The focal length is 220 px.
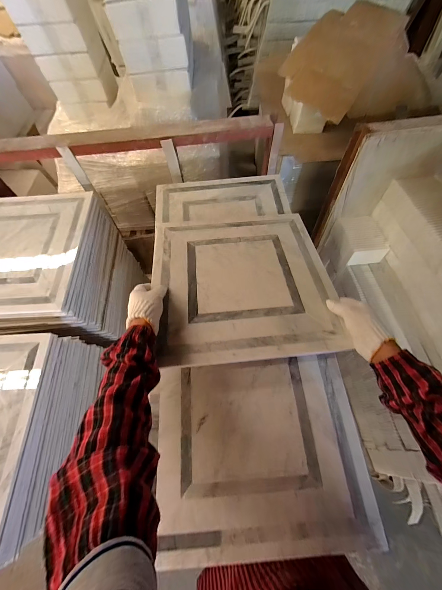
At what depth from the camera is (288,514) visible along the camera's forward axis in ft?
1.162

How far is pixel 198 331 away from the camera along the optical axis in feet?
1.377

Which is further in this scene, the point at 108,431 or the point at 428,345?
the point at 428,345

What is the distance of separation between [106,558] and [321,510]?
1.127ft

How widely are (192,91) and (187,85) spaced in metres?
0.026

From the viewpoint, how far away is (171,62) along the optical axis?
32.60 inches

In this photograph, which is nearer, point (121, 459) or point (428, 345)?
point (121, 459)

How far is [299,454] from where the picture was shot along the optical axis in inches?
15.09

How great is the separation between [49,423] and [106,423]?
38.0 cm

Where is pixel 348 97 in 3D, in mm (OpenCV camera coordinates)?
(473, -730, 806)

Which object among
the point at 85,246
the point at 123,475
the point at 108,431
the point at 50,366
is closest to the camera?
the point at 123,475

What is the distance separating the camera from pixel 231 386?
42.7 cm

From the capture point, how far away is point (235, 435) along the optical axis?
1.301ft

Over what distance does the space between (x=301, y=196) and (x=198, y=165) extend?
1.945 ft

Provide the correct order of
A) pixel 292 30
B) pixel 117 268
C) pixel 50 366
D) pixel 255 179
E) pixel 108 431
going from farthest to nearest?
pixel 292 30 > pixel 117 268 > pixel 255 179 > pixel 50 366 > pixel 108 431

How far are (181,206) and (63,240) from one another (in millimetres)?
348

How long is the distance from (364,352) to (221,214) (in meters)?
0.489

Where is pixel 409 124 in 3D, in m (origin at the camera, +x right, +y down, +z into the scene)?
(0.583, -0.528, 0.673)

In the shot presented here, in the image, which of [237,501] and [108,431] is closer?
[108,431]

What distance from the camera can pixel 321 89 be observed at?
2.660 feet

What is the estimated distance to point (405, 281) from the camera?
31.62 inches

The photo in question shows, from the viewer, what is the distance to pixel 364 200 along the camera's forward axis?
2.898ft

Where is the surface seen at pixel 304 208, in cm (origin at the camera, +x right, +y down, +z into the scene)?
(47.9, -49.7, 125.4)
